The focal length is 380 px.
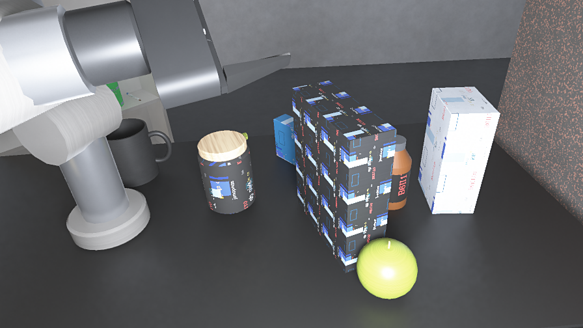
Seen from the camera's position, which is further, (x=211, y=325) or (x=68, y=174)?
(x=68, y=174)

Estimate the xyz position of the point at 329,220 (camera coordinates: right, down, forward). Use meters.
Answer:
(0.053, 0.079, 0.532)

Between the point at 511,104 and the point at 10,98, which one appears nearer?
the point at 10,98

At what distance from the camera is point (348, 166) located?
0.431m

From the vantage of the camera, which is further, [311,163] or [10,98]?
[311,163]

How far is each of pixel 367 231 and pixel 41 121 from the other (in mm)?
433

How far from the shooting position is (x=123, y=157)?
69.0 centimetres

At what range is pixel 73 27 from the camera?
28.2 centimetres

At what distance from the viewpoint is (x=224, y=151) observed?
1.904 ft

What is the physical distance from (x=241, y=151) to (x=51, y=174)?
0.452m

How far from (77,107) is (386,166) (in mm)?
400

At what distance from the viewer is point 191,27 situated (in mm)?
308

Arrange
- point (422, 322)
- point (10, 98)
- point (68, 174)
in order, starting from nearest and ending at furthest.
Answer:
point (10, 98)
point (422, 322)
point (68, 174)

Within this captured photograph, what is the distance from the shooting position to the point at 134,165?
2.312ft

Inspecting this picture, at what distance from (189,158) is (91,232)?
272 mm

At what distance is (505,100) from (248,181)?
0.621 m

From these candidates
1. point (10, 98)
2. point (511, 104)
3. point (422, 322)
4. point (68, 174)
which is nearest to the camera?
point (10, 98)

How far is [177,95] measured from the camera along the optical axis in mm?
302

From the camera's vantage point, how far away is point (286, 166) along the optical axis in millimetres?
758

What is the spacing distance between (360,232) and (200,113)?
6.837 ft

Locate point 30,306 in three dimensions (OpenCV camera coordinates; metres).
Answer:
(-0.347, 0.190, 0.506)

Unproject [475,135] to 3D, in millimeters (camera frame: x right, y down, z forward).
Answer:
(259, -41, 536)

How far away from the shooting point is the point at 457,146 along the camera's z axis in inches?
21.54
